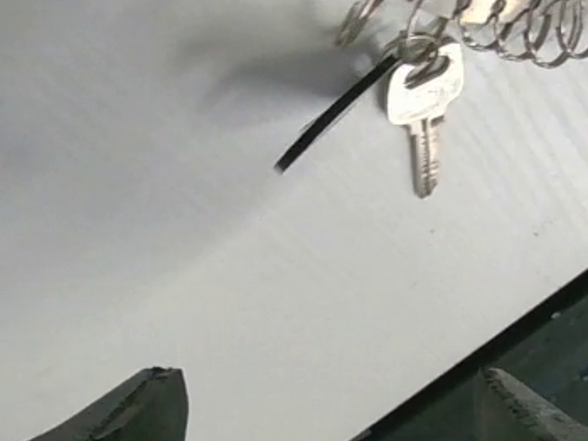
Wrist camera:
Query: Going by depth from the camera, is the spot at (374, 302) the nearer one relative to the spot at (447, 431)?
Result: yep
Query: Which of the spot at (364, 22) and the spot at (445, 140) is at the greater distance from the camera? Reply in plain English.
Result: The spot at (445, 140) lies farther out.
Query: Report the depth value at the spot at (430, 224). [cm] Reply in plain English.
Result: Roughly 23.8 cm from the viewpoint.
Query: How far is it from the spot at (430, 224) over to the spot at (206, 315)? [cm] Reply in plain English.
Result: About 7.8 cm apart.
